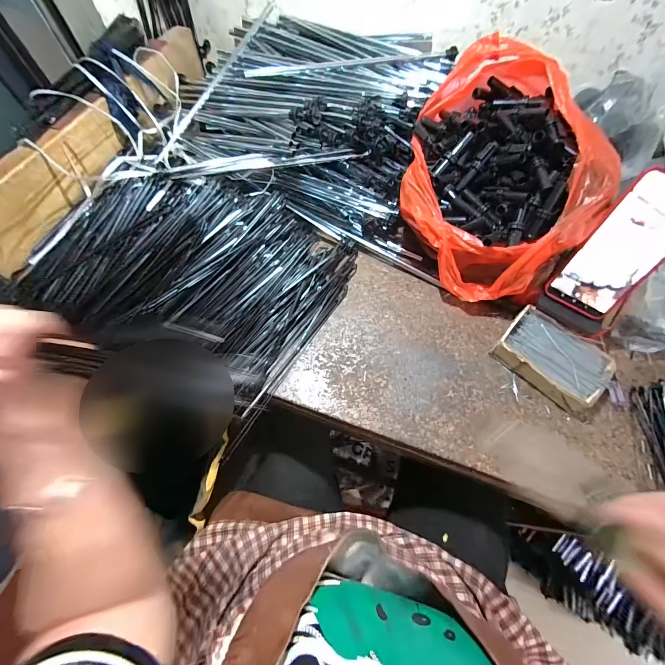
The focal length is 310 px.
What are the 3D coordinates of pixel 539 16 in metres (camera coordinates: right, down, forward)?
(0.332, -0.506, 0.500)

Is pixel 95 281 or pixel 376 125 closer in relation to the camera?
pixel 95 281

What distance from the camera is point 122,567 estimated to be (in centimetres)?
28.0

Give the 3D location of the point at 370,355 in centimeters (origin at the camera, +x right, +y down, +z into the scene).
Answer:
(5.5, 3.3, 45.1)

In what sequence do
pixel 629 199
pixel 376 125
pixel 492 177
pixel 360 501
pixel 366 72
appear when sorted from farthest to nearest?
1. pixel 360 501
2. pixel 366 72
3. pixel 376 125
4. pixel 492 177
5. pixel 629 199

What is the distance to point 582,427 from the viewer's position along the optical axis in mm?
401

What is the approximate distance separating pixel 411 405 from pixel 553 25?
2.124 feet

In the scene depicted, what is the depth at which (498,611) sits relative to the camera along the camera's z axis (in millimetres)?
401

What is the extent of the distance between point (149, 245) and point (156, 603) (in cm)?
42.8

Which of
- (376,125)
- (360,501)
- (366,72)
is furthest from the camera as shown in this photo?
(360,501)

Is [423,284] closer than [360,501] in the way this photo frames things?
Yes

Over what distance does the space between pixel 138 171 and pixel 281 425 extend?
1.563ft

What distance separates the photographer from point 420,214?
434 mm

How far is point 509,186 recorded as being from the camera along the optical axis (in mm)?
420

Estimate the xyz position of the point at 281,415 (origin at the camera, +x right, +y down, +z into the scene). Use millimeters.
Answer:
(-93, 153, 574)

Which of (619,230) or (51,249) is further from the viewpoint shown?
(51,249)

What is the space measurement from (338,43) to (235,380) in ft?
2.023

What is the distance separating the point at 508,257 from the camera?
42.1 cm

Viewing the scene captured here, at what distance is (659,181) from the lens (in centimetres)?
33.2

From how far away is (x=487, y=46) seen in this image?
40.5 cm

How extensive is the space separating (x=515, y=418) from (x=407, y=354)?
16.0cm

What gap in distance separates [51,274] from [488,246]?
606 mm

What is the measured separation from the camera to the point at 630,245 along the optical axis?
36.1 centimetres
